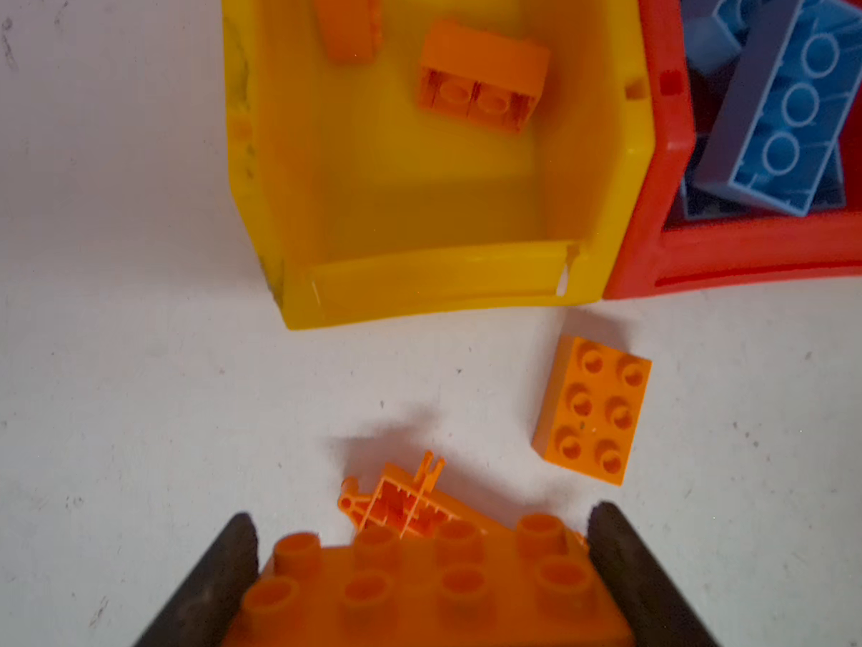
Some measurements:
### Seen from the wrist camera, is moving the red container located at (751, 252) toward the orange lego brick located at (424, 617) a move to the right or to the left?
left

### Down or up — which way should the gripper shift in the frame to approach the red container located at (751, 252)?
up

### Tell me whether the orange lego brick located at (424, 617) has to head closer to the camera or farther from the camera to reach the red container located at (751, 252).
farther

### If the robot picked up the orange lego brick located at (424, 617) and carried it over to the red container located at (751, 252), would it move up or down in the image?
up

